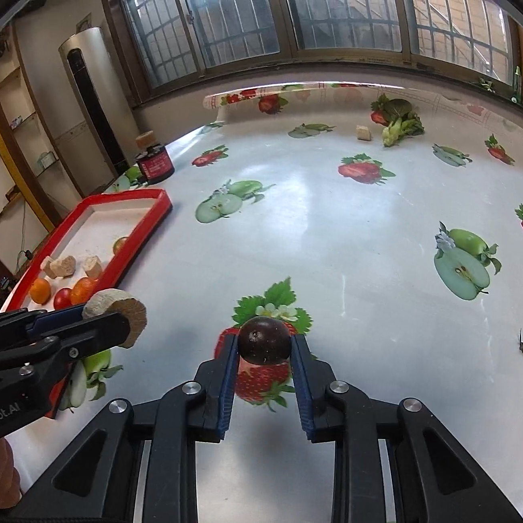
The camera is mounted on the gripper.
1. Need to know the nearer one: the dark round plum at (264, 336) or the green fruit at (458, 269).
the dark round plum
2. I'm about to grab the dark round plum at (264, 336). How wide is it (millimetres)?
26 mm
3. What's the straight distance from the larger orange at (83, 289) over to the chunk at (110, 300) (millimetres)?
117 mm
